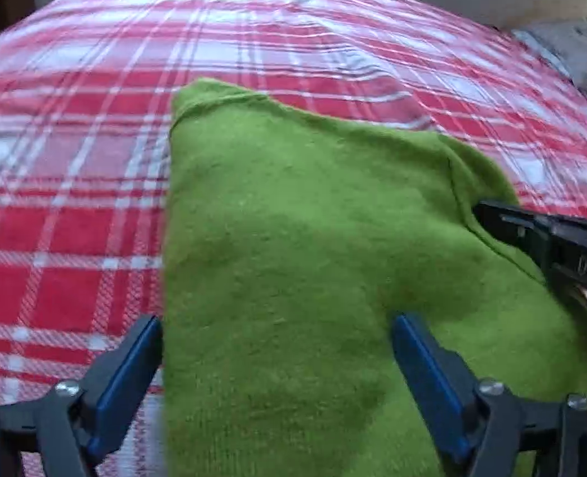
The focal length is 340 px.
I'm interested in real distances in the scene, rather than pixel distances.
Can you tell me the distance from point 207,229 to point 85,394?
6.7cm

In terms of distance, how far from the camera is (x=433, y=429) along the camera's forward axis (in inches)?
2.91

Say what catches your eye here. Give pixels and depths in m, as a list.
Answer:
- red-and-white plaid bedspread (33, 194): 0.152 m

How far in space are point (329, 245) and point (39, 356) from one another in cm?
12.4

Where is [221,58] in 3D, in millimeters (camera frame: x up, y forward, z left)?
(176, 296, 69)

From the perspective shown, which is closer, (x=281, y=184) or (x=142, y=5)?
(x=281, y=184)

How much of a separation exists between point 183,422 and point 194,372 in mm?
16

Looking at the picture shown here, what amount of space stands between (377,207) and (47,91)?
0.28m

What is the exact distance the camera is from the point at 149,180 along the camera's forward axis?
0.18m

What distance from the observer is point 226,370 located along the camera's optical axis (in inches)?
3.53

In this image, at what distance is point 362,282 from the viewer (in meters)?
0.12

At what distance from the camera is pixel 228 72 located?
0.910ft

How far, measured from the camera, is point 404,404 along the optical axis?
0.321 feet

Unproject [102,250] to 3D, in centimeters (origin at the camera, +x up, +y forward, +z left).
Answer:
(-0.6, 14.2, 8.9)

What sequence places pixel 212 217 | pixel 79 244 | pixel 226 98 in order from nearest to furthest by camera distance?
pixel 212 217
pixel 79 244
pixel 226 98

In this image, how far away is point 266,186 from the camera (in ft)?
0.43

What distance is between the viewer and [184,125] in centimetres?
16.2

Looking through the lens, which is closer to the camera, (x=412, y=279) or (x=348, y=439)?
(x=348, y=439)
